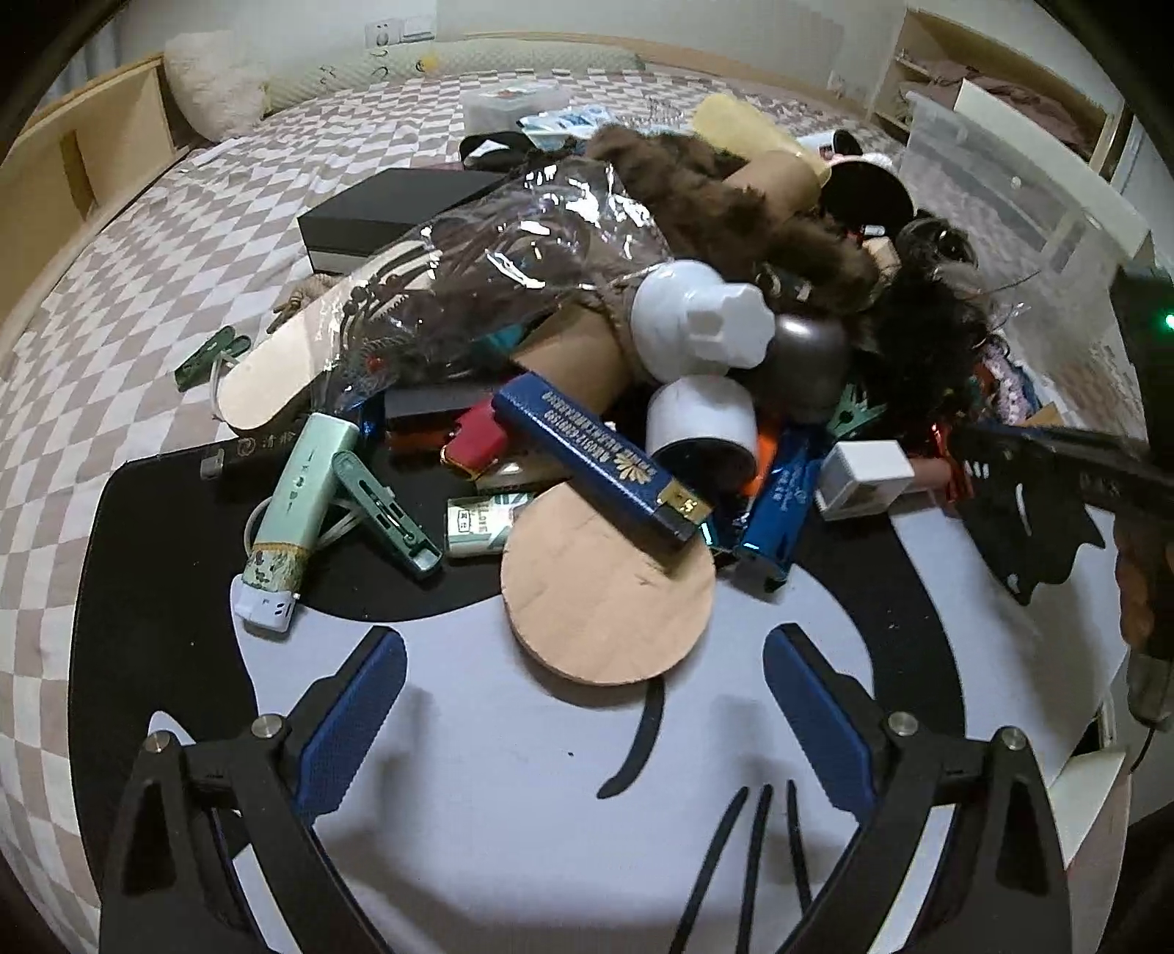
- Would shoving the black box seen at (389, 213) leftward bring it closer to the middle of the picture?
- No.
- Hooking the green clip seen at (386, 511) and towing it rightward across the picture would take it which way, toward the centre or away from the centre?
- Toward the centre.
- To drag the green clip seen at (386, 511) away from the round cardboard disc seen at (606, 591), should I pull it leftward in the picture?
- Yes.
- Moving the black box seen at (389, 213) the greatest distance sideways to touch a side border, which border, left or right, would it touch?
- Right.
